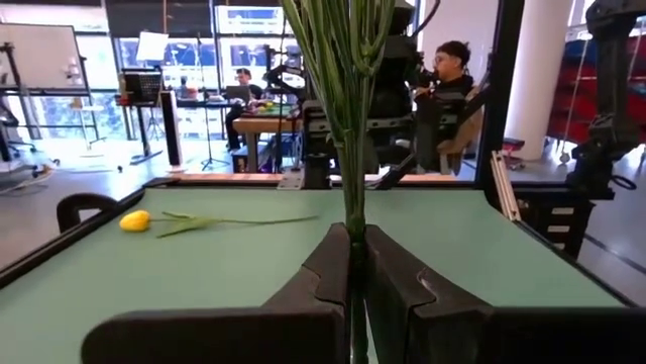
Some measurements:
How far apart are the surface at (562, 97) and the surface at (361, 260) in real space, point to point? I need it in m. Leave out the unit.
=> 4.96
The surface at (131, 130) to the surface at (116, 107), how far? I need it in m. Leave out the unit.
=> 0.35
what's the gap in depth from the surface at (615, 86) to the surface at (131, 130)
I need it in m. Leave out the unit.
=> 3.76
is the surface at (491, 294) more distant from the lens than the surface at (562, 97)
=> no
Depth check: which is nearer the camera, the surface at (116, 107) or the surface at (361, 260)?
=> surface at (361, 260)
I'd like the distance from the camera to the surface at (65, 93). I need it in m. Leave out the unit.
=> 4.15
